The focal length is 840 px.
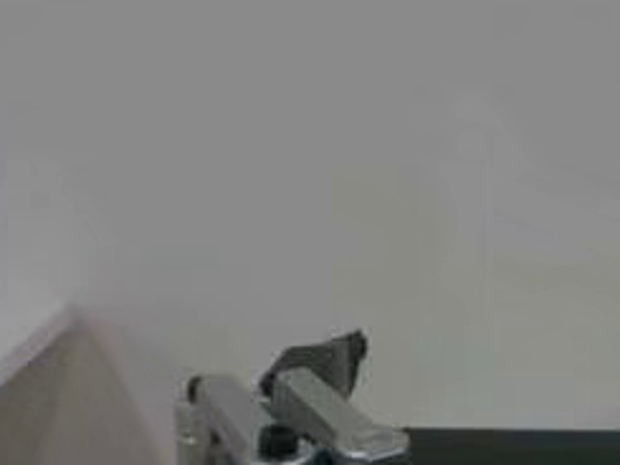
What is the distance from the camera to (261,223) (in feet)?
2.260

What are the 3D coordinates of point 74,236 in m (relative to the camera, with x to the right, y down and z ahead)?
(-0.180, 0.001, 0.721)

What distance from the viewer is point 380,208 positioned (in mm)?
666

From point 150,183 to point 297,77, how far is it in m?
0.145

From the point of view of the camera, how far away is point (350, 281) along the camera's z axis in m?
0.689

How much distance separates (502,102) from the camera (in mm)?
623

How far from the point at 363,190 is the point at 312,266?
0.249 ft

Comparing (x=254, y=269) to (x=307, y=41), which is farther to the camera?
(x=254, y=269)

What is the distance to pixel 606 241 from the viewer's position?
63.9 cm

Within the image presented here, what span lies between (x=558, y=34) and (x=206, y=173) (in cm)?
29.5

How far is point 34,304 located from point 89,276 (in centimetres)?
5.2

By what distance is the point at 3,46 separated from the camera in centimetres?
68.5

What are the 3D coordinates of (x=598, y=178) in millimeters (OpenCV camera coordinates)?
(225, -41, 625)

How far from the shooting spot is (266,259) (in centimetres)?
69.7

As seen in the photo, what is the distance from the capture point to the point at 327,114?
2.139 ft

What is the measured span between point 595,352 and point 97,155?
428 millimetres

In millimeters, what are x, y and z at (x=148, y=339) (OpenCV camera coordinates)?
(-126, 86, 738)

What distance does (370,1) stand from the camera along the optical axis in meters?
0.620

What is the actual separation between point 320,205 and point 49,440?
12.34 inches

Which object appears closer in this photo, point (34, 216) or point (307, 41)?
point (307, 41)
